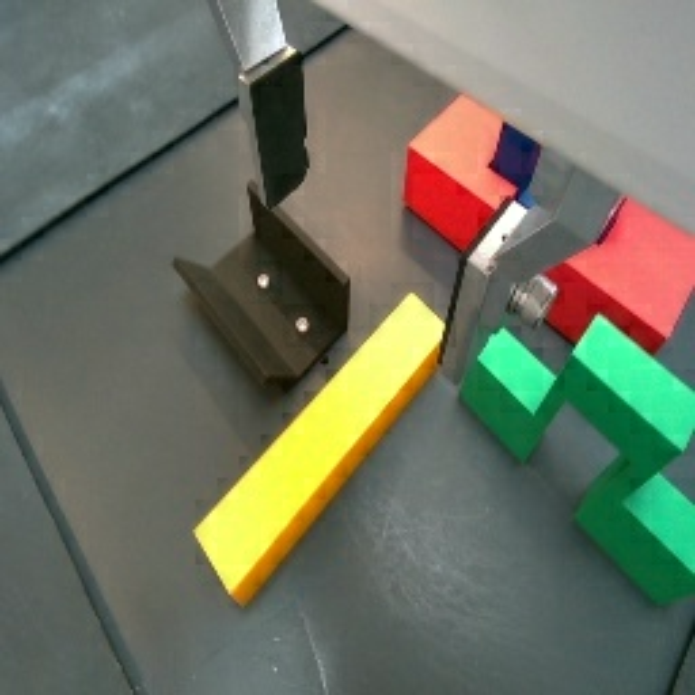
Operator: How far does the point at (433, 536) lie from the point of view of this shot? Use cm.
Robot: 28.6 cm.
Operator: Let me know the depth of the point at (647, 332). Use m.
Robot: 0.296 m.
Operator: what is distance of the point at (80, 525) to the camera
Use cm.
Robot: 29.0 cm.
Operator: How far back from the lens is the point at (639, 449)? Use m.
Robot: 0.223 m.
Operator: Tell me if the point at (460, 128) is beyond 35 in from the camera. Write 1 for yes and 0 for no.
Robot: 0
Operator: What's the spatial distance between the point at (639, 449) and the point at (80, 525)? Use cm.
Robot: 34.9 cm.
